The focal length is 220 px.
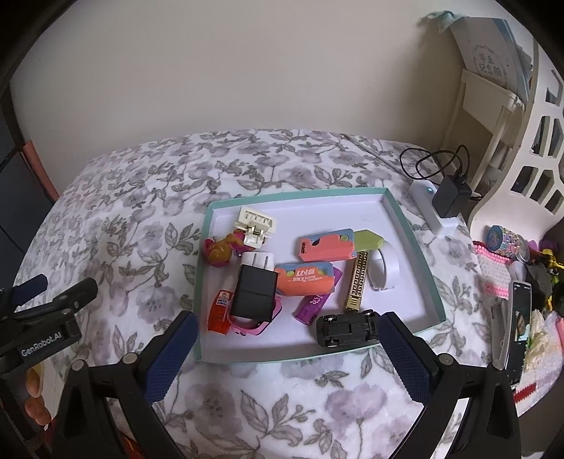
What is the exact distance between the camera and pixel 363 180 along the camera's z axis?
1.207 ft

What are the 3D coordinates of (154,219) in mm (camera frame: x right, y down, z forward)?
(-245, -55, 347)

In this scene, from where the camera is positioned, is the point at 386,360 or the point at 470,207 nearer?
the point at 386,360

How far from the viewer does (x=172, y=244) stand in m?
0.312

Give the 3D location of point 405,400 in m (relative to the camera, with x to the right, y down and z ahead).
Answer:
(0.135, 0.172, 0.173)

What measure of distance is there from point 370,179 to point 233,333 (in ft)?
1.118

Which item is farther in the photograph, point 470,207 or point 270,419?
point 470,207

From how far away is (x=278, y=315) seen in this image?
243 mm

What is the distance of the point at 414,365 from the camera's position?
0.066 meters

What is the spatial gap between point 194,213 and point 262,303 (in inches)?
9.06

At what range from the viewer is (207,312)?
246 mm

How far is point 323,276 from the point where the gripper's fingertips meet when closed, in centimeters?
11.1

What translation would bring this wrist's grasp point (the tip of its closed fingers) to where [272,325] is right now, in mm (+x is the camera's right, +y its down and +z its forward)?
(-17, 50, 108)

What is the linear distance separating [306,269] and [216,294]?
0.383 feet

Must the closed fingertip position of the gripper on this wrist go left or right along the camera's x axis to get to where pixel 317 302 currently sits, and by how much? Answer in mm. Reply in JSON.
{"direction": "right", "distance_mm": 34}

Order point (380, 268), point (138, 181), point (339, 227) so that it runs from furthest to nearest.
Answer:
point (138, 181)
point (339, 227)
point (380, 268)

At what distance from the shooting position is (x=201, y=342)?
0.741 feet

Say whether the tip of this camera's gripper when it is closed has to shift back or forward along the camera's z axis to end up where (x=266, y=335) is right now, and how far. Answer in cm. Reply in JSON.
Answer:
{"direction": "forward", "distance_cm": 10.1}

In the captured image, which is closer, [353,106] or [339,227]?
[339,227]

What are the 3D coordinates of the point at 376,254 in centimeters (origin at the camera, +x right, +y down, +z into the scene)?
(11.9, 0.8, 27.1)

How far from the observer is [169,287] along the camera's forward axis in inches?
10.62

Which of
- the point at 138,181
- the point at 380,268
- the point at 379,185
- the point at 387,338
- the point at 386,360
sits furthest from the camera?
the point at 138,181

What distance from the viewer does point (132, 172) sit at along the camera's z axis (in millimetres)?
460

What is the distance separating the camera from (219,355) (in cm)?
21.8

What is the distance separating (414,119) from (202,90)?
589mm

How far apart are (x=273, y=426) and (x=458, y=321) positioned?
0.884ft

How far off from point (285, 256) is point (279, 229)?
1.84 inches
